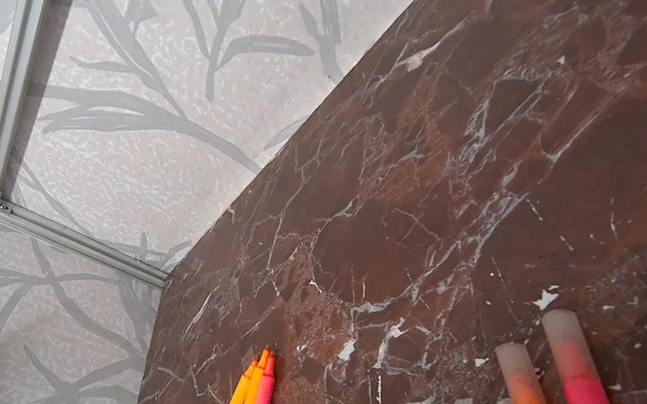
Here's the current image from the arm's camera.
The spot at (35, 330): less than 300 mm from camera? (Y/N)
N.

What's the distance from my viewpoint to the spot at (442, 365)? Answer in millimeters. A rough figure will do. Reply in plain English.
The estimated depth of the spot at (442, 365) from the camera is 288 mm.

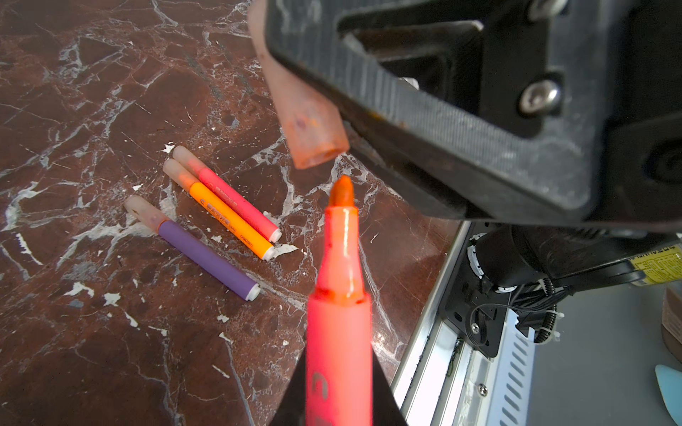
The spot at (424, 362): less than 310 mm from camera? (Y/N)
Y.

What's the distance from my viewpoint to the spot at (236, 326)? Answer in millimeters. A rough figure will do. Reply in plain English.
The estimated depth of the spot at (236, 326) from the camera is 199 mm.

